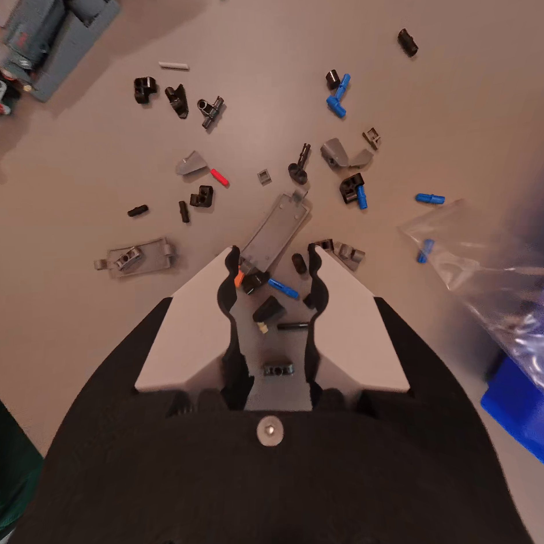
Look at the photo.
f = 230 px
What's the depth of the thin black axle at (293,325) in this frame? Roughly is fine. 17cm
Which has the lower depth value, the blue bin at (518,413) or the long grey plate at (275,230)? The blue bin
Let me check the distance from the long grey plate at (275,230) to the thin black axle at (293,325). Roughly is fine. 7cm
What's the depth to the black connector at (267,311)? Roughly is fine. 17cm
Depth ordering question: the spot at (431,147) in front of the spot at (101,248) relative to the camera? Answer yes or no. Yes
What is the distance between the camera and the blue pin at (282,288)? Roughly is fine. 17cm
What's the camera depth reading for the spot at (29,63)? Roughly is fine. 18cm
